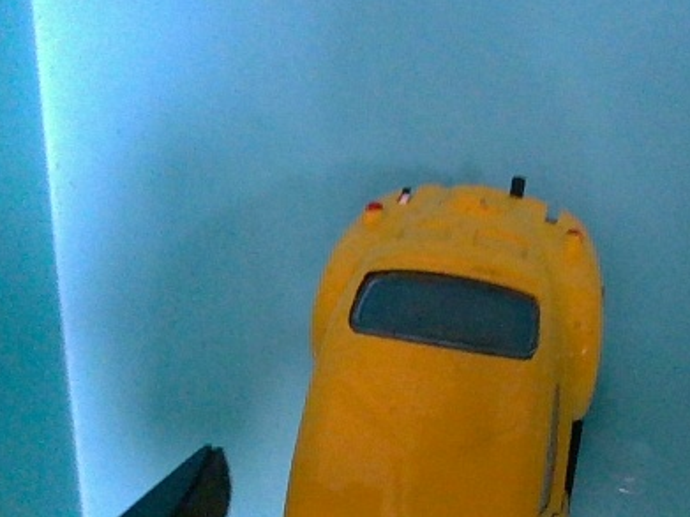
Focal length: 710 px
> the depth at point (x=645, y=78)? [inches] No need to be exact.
The depth is 5 inches.
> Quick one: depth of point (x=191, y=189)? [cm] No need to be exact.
Looks like 15 centimeters.
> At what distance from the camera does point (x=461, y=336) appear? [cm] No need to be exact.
Around 9 centimeters.
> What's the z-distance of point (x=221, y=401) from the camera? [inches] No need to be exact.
6 inches from the camera.
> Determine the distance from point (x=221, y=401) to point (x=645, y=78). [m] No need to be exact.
0.10 meters
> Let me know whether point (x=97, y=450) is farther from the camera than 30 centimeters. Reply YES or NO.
NO.
